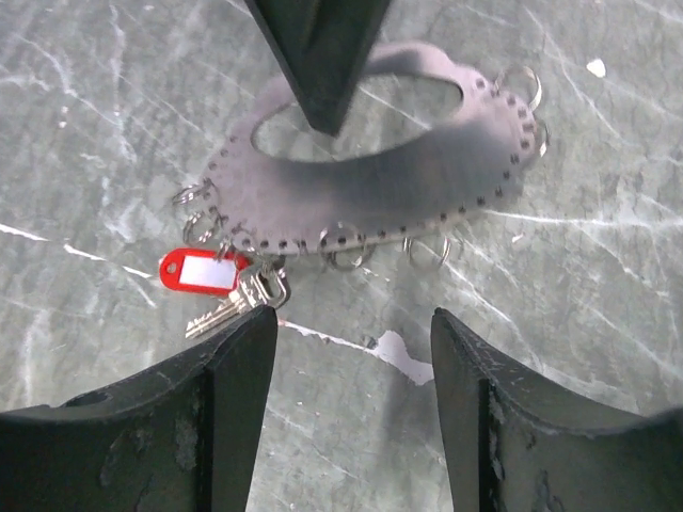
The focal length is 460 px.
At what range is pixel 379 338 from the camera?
20.9cm

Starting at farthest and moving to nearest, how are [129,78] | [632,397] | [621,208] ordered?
[129,78], [621,208], [632,397]

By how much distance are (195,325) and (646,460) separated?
0.216m

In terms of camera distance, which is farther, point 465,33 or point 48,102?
point 48,102

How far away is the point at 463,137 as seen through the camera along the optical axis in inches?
9.06

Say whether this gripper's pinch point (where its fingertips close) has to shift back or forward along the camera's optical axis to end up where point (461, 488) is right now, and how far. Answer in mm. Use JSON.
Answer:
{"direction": "back", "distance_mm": 52}

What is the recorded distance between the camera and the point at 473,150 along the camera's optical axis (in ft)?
0.744

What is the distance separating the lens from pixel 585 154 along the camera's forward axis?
0.215 m

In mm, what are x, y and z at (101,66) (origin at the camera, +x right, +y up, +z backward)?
(-149, 118, -297)

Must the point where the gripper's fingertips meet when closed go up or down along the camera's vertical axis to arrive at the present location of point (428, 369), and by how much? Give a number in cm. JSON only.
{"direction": "down", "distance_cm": 3.2}

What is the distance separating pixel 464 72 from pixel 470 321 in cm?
13.4

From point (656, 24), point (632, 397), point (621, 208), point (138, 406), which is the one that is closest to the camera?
point (138, 406)

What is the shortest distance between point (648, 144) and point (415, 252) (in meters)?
0.123

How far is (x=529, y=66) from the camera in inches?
9.27

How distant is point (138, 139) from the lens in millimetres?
273

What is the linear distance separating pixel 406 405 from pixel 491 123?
14.4cm

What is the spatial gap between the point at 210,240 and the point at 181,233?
1.7 centimetres

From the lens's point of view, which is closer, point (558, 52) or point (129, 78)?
point (558, 52)

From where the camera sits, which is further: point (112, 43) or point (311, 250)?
point (112, 43)

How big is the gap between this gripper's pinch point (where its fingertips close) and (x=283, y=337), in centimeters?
7.8

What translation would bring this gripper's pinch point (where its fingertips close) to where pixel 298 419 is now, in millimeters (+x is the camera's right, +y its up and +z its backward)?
(-23, -54, -56)

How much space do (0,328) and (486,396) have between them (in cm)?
26.9

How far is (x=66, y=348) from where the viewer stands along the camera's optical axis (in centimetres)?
24.0

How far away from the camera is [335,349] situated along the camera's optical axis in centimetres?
21.2

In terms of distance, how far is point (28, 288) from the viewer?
25.6 cm

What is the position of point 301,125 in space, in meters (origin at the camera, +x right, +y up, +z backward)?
(-0.021, 0.071, -0.253)

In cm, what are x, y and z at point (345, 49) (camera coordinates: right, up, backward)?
(0.2, 7.7, -17.1)
